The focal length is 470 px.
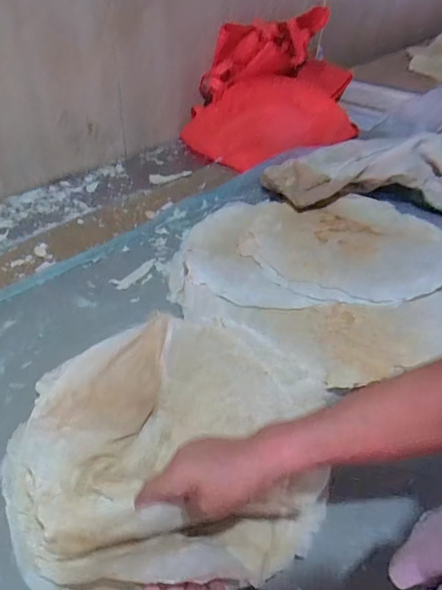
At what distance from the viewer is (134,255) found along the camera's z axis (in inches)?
35.54

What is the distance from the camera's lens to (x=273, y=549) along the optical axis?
0.474 meters

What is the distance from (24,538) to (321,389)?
15.05 inches

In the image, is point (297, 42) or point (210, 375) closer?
point (210, 375)

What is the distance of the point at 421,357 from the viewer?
66.1cm

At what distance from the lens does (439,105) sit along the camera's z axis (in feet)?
3.964

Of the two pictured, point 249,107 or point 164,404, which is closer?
point 164,404

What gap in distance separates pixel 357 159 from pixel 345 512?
78.9cm

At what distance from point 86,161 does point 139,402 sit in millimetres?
910

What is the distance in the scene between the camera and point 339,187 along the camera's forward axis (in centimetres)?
103.0

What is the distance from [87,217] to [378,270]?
24.06 inches

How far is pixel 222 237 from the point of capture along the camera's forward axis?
0.908 m

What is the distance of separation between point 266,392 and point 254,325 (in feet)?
0.403

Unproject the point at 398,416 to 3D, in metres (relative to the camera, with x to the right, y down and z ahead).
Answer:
(0.145, 0.100, 0.397)

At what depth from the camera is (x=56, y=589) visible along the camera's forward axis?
1.416 ft

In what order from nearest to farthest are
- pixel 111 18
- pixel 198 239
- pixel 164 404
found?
pixel 164 404
pixel 198 239
pixel 111 18

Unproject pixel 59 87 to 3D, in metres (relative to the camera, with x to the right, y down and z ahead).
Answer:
(-0.389, -0.495, 1.105)

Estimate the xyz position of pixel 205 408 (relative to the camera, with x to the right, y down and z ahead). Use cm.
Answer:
(-2.1, 14.7, 60.2)

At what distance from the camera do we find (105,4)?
49.83 inches

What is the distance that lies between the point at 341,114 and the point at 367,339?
100.7cm

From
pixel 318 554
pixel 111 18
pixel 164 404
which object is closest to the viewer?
pixel 318 554

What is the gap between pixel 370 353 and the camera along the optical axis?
664 millimetres

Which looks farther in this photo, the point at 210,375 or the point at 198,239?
the point at 198,239
